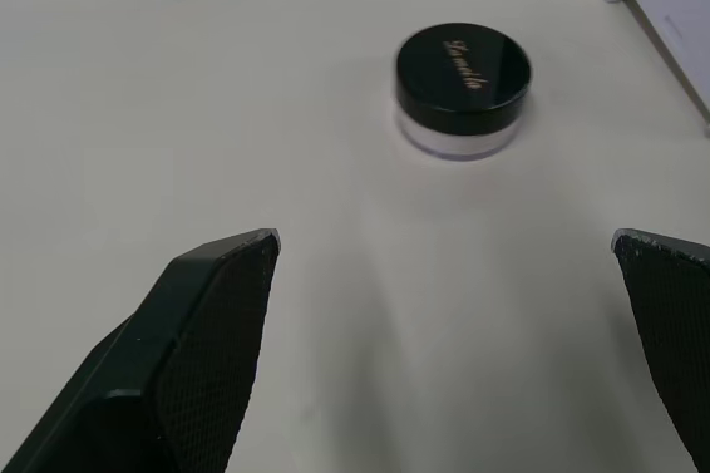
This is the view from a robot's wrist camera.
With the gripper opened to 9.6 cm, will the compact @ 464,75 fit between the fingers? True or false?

true

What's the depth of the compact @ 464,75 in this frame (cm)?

18.5 cm

